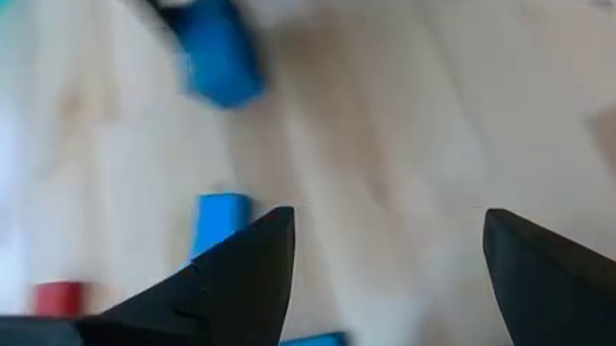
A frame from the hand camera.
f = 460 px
vertical distance from gripper axis to the blue block @ 211,27 (tool frame)? Use cm.
=> up by 3.5
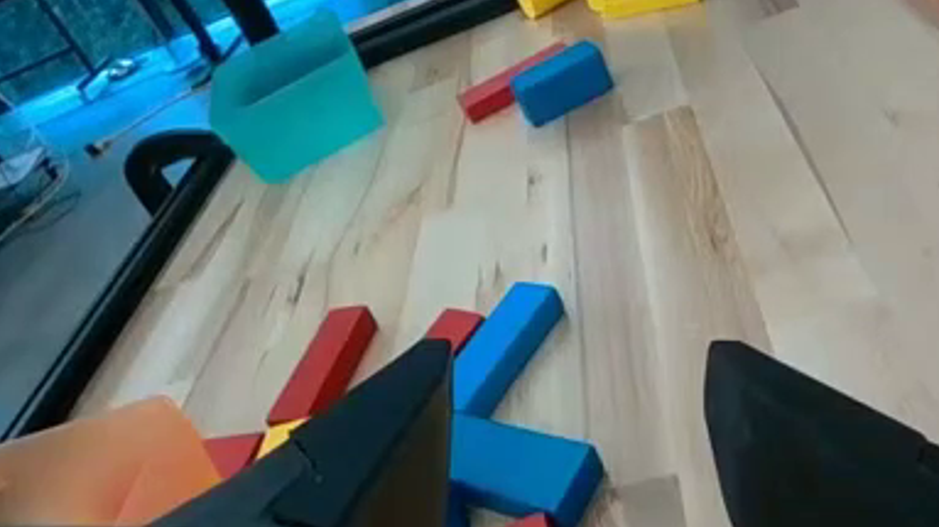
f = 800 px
vertical distance from gripper axis to the blue block @ 523,474 (tool frame)? Use cm.
=> down by 12.1
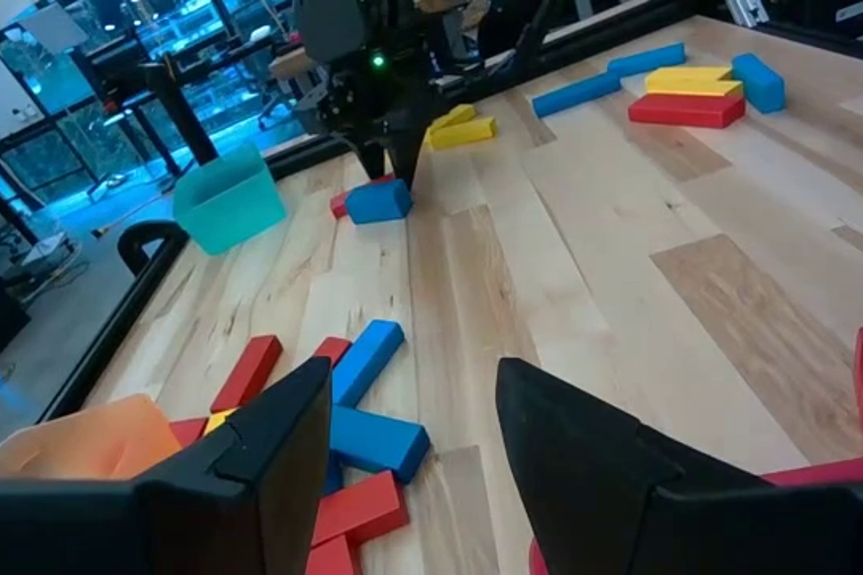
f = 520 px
vertical distance from gripper axis to the blue block @ 377,441 (tool frame)? Use cm.
=> down by 12.0
